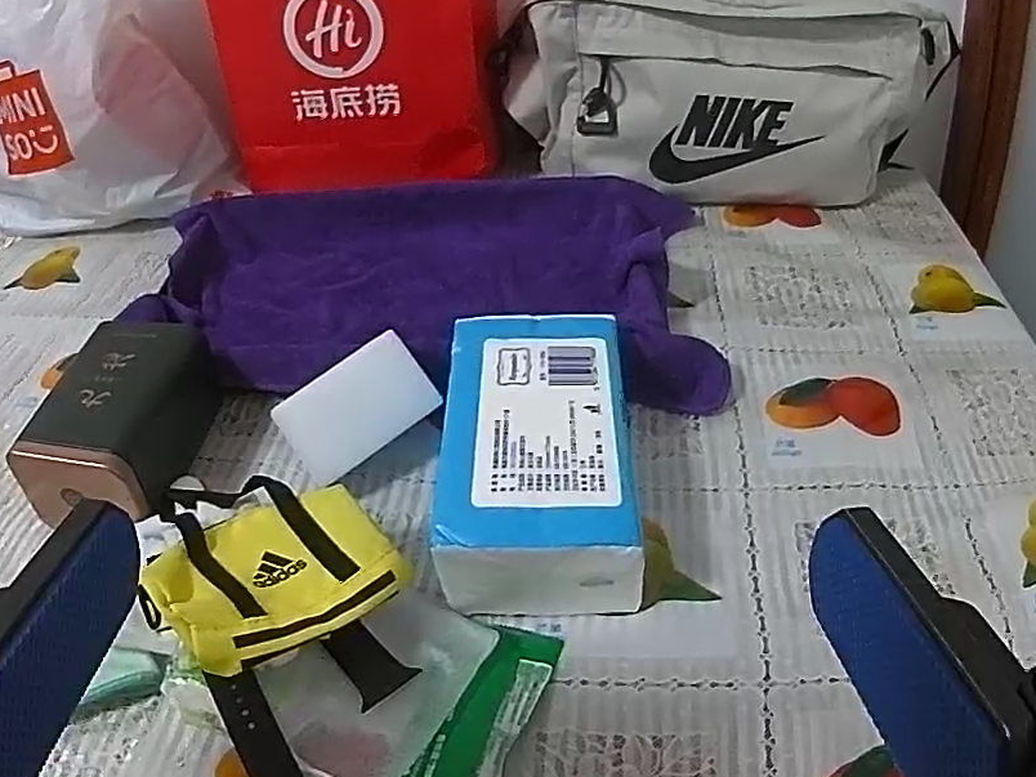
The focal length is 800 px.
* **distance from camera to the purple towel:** 23.0 inches
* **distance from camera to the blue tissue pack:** 12.8 inches
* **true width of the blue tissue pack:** 3.4 inches
